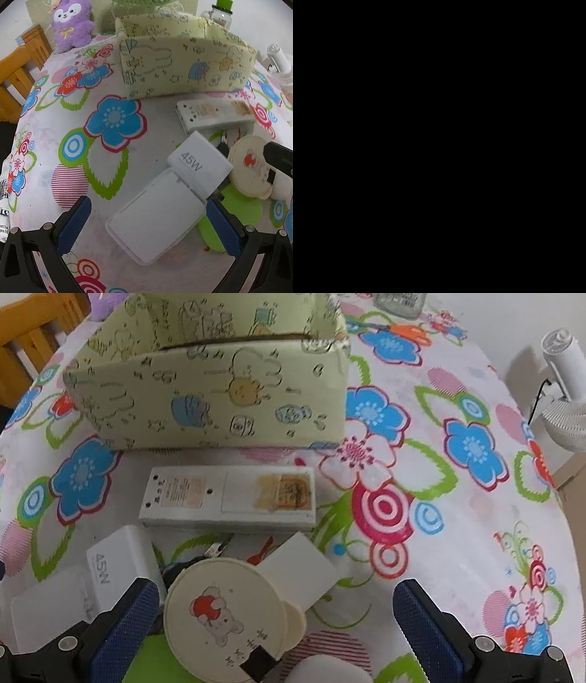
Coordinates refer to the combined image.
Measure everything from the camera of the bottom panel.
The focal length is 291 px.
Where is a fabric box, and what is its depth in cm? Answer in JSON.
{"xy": [220, 398], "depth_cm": 17.7}
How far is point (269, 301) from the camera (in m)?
0.24
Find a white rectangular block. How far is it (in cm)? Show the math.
Location: (303, 565)
Endpoints: (276, 548), (321, 597)
Size in pixels = √((321 - 276)² + (597 - 548)²) = 67 px
Real size ≈ 3.9 cm
Distance = focal length · real size / size in pixels = 291 · 3.9 / 67 = 16.9 cm
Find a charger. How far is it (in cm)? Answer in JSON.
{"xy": [121, 565], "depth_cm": 16.1}
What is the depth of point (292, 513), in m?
0.18
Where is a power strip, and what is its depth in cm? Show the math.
Location: (229, 498)
Endpoints: (227, 530), (228, 465)
Size in pixels = √((228 - 227)² + (530 - 465)²) = 65 px
Real size ≈ 4.5 cm
Distance = focal length · real size / size in pixels = 291 · 4.5 / 65 = 20.1 cm
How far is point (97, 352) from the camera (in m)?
0.18
